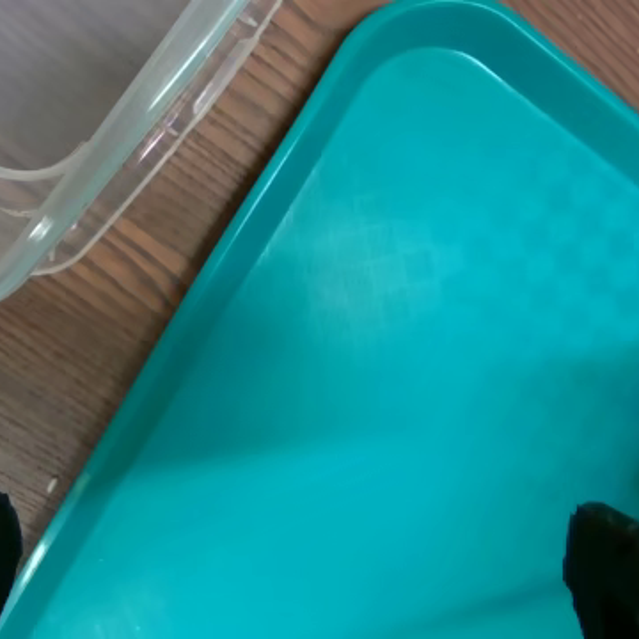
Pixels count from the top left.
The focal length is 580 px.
[INFO] fingertip-to-teal tray at column 496, row 316 distance: 16.7 cm
